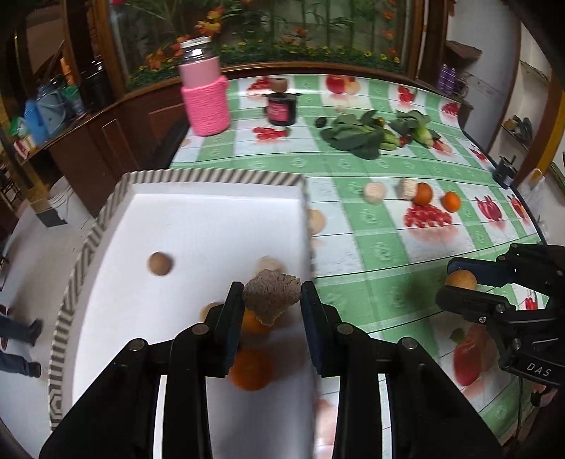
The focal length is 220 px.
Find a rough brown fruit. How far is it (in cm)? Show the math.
Pixel: (271, 294)
Edge pixels: (251, 311), (291, 275)
Span in the image = sqrt((291 - 251)**2 + (311 - 275)**2) = 54 px
Real span ~ 2.8 cm
Distance from the camera = focal length * real span / span in the image = 220 * 2.8 / 54 = 11.4 cm
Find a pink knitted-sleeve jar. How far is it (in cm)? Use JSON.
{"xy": [207, 92], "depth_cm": 29.4}
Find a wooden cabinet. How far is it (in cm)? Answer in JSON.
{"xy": [106, 134], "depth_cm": 89.5}
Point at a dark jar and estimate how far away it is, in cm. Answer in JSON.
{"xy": [281, 108], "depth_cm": 34.6}
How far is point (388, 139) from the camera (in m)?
0.310
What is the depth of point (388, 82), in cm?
40.8
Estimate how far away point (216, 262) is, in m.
0.200
